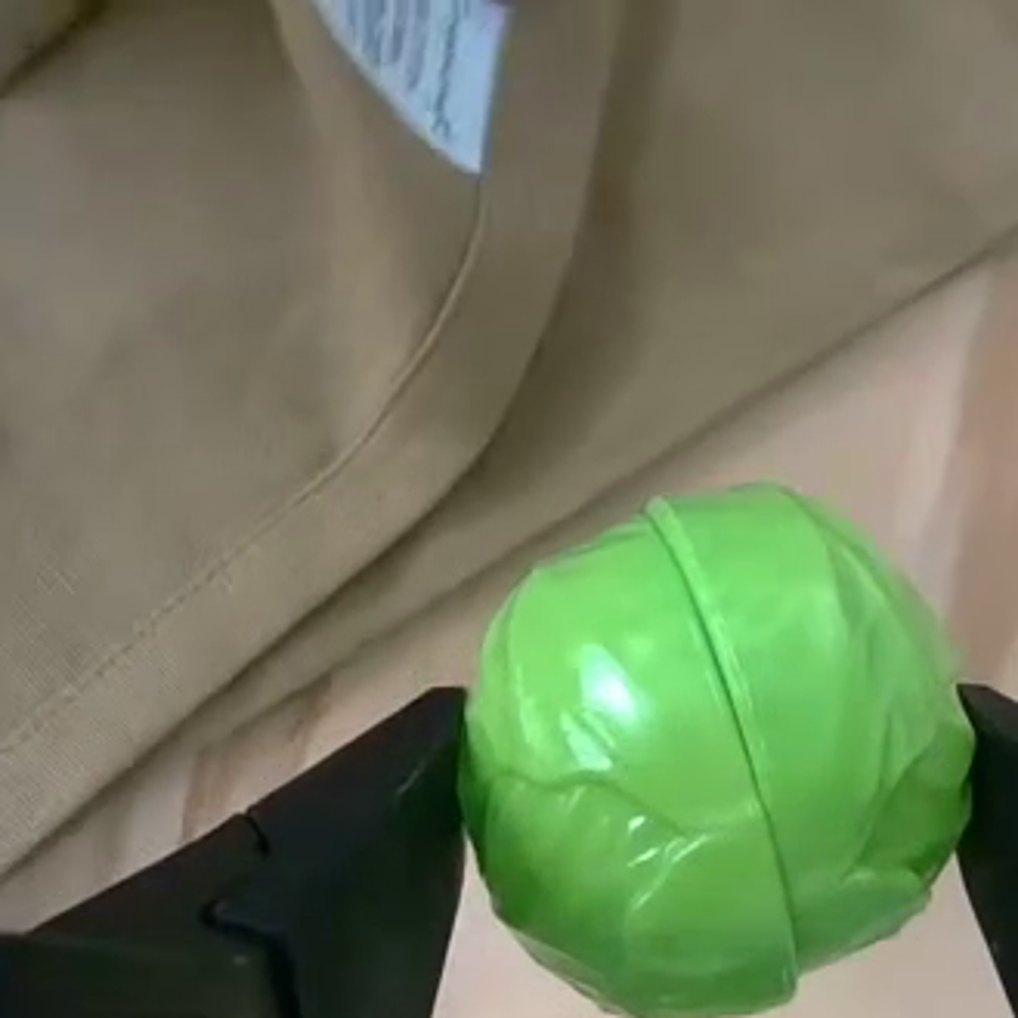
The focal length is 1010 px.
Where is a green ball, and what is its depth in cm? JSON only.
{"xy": [722, 737], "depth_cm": 8.6}
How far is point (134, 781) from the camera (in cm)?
13.5
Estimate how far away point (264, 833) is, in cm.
7.1
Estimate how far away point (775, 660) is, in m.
0.087
